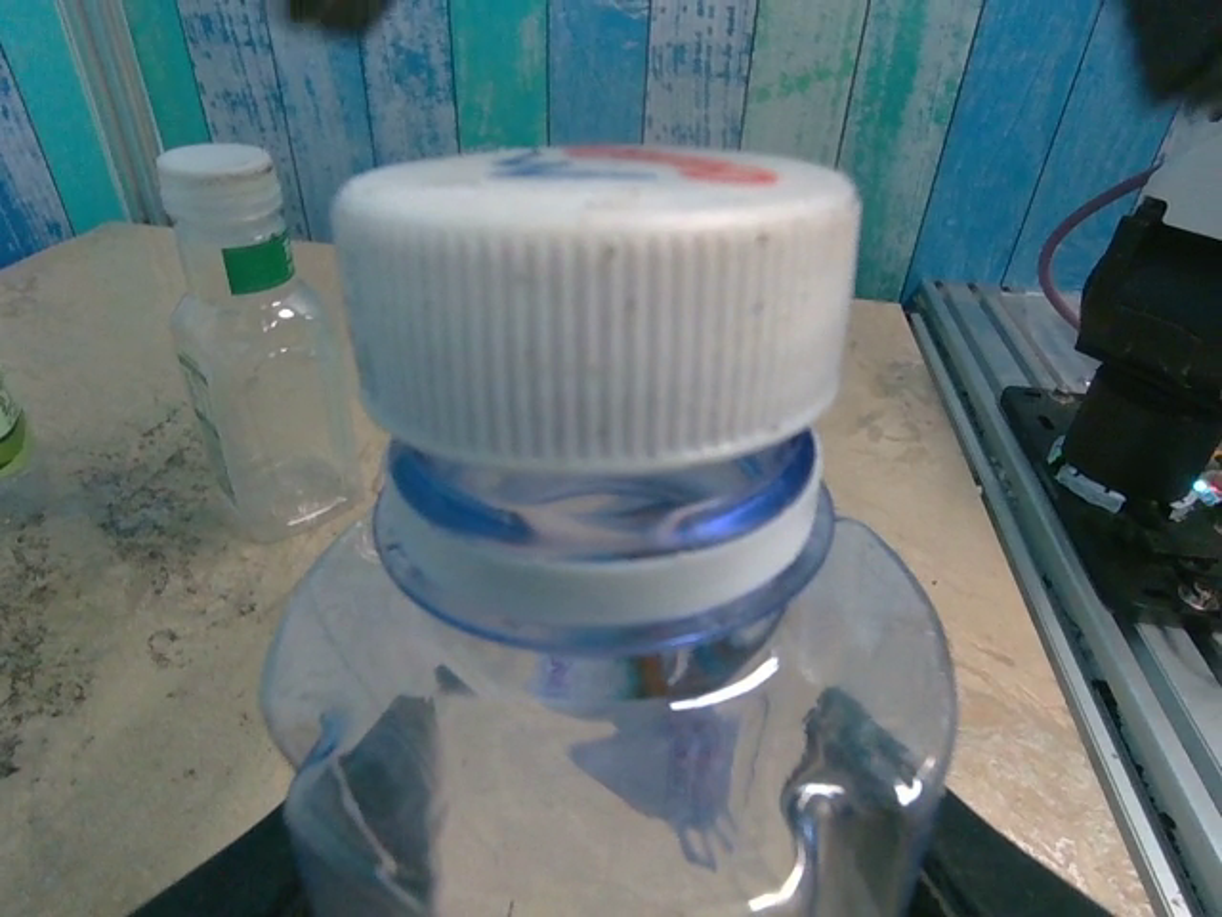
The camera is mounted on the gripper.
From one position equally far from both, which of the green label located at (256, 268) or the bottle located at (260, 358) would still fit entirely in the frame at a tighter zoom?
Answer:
the green label
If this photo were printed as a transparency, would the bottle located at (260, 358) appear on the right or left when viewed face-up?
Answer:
left
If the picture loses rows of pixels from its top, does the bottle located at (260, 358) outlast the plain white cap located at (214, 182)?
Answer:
yes
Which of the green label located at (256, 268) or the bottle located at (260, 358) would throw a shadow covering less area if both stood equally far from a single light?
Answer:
the green label
